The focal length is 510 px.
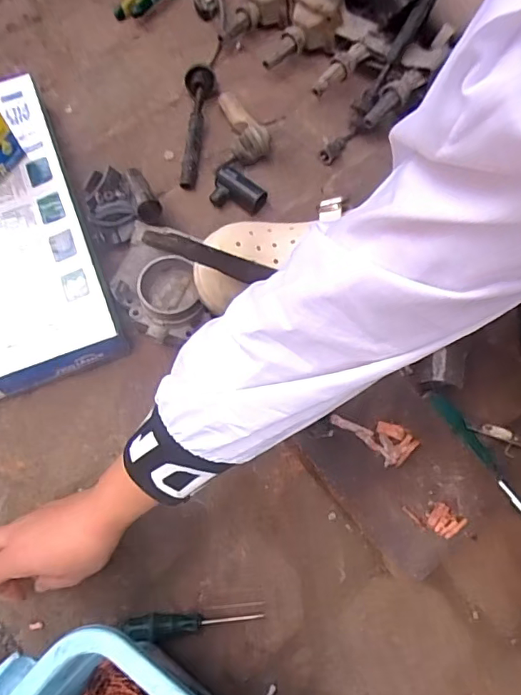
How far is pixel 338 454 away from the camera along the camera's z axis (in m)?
0.46

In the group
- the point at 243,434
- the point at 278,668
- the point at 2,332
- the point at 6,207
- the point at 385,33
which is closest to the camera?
the point at 243,434

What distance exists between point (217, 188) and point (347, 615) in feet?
1.55

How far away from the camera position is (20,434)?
0.52 metres

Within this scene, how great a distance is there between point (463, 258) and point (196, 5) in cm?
71.0

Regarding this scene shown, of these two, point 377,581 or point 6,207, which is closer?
point 377,581

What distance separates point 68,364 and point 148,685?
302mm

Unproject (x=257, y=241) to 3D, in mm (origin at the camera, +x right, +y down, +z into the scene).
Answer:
(-3, -102, 495)

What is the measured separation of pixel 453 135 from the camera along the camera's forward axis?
0.17 m

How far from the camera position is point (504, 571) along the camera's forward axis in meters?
0.48

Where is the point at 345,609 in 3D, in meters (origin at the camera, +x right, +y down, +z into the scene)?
(0.078, 0.239, 0.468)

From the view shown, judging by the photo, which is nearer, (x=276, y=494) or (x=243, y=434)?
(x=243, y=434)

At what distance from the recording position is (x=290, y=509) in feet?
1.64

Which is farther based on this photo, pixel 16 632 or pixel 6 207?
pixel 6 207

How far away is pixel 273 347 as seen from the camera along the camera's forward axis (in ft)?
0.89

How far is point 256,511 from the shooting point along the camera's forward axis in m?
0.50

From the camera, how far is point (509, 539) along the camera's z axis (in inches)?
19.26

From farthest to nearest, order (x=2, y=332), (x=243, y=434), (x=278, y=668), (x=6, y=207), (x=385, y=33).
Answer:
(x=385, y=33) → (x=6, y=207) → (x=2, y=332) → (x=278, y=668) → (x=243, y=434)

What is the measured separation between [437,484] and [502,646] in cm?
16.1

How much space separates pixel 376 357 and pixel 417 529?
23.9cm

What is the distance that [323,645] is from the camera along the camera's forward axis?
458 millimetres

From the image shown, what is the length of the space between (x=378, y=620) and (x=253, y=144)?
529 millimetres

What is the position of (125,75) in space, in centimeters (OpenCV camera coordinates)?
(-18.0, -36.4, 68.8)
